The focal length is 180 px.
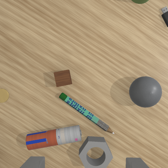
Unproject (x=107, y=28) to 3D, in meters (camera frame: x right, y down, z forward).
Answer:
(0.032, -0.077, 0.242)

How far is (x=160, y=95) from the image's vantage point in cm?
21.1

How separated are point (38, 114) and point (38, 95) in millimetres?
27

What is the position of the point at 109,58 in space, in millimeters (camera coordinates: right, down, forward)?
(35, -35, 243)

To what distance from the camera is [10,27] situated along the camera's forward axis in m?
0.241

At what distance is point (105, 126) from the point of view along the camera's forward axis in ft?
0.781

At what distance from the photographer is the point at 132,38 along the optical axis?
0.243m

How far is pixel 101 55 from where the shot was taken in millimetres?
243

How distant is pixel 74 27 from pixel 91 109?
0.375 ft

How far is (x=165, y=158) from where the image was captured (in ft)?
0.815

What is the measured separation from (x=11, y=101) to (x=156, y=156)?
21.6 centimetres

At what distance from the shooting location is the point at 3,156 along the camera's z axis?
0.247 metres

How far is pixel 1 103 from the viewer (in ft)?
0.801

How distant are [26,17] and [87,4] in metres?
0.085
